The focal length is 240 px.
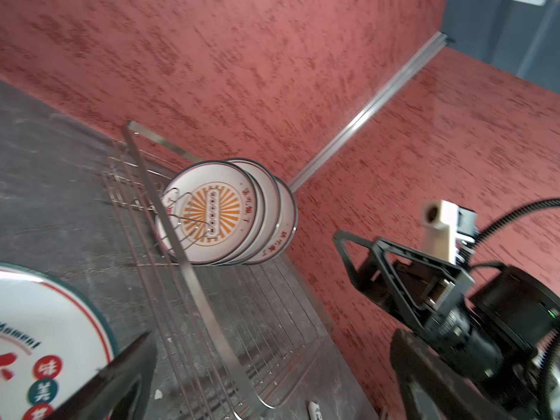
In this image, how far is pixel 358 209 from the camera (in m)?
0.882

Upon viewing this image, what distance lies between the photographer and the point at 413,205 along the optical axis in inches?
31.55

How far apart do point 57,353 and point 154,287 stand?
137 millimetres

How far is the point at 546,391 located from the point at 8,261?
0.541 meters

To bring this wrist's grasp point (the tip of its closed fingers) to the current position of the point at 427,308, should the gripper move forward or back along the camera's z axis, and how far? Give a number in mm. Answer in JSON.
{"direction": "forward", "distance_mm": 115}

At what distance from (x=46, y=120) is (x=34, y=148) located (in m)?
0.084

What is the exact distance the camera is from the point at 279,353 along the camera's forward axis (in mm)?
469

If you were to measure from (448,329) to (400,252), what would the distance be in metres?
0.106

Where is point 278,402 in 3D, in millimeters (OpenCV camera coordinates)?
(-3, 289, 380)

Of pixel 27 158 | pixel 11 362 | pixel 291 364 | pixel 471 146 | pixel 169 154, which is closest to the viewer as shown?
pixel 11 362

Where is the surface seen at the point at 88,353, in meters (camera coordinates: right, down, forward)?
(-0.170, 0.119, 0.204)

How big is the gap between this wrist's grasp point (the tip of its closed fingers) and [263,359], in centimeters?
37.6

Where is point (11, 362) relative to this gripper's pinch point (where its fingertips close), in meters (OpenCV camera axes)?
(-0.199, 0.057, 0.078)

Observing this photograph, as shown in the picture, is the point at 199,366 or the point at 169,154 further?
the point at 169,154

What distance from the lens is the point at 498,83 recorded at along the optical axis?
77.8 cm

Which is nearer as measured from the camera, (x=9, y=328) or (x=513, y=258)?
(x=9, y=328)

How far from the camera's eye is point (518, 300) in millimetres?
253

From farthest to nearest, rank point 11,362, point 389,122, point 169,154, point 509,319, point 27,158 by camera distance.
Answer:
point 389,122 > point 169,154 > point 27,158 > point 509,319 > point 11,362

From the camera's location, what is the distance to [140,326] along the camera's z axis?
0.918 ft

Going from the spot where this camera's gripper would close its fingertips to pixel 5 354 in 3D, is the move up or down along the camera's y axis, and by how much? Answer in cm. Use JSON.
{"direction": "down", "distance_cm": 5.1}

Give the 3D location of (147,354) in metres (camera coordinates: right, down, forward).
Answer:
(-0.049, 0.050, 0.086)

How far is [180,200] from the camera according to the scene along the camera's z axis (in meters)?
0.418

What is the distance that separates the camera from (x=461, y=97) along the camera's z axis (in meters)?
0.820

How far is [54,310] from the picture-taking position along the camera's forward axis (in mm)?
204

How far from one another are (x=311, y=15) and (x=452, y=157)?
1.968ft

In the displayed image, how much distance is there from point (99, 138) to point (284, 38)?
1.532ft

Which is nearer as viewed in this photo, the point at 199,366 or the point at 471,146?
the point at 199,366
